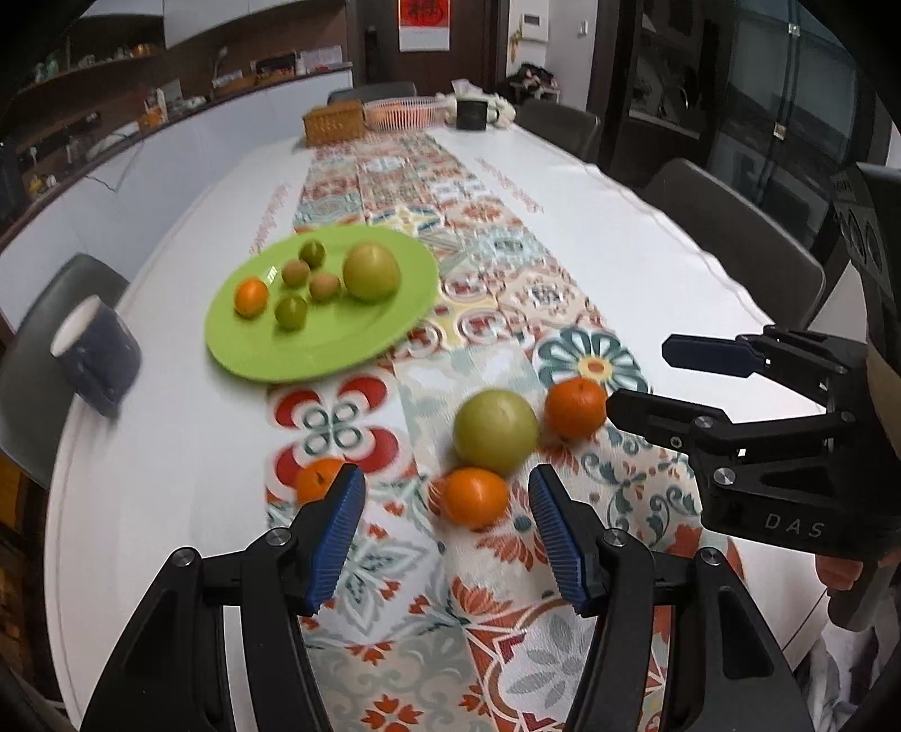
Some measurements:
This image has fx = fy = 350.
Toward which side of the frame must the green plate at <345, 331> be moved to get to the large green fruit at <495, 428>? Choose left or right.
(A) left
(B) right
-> (B)
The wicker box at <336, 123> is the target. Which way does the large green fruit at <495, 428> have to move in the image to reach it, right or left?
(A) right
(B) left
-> (B)
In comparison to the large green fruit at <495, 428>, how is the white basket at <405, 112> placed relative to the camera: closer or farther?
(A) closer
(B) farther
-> (B)
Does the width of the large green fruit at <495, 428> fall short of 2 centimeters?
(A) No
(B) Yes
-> (A)
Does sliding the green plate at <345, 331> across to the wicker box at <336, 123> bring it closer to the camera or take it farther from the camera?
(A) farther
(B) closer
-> (A)
